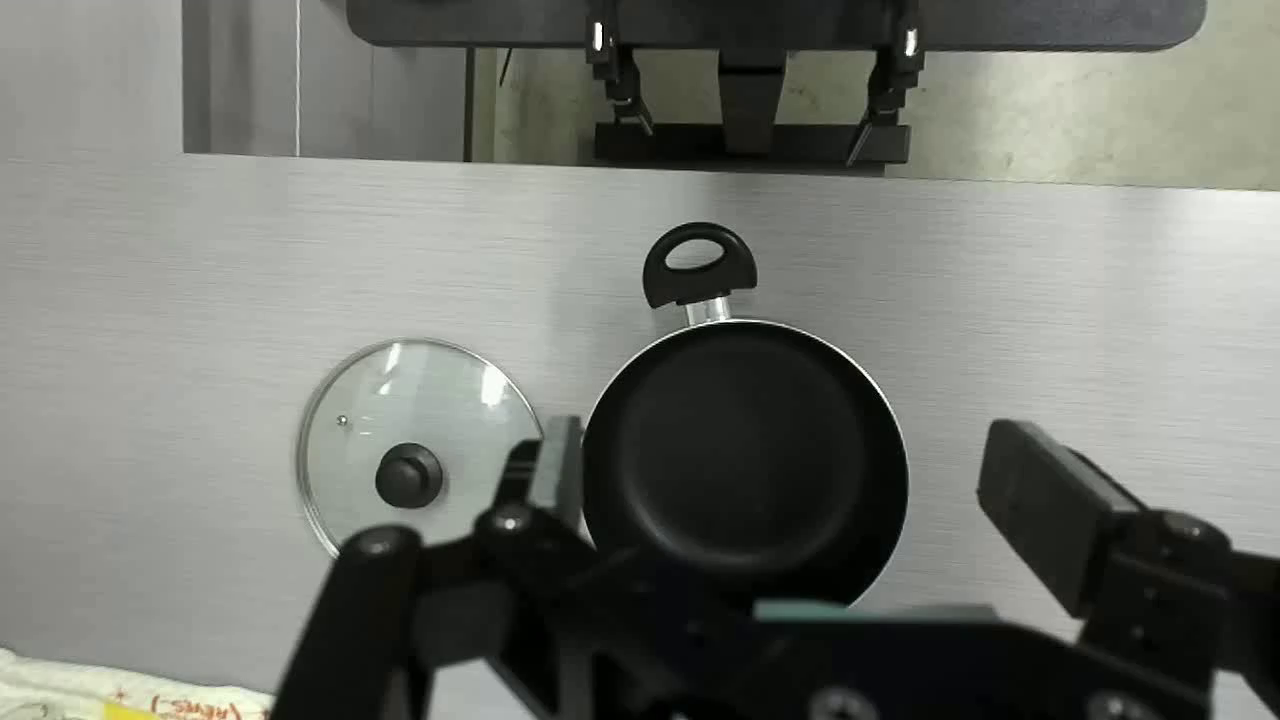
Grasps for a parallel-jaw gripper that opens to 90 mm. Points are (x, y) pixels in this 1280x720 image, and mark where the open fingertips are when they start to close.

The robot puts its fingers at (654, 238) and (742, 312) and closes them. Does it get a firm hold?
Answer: Yes

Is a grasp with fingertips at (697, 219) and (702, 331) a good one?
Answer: Yes

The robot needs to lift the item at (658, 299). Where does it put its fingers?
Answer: [[681, 329], [721, 219]]

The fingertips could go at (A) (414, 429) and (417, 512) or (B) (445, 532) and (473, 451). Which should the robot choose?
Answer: A

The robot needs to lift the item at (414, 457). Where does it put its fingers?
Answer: [[398, 433], [438, 510]]

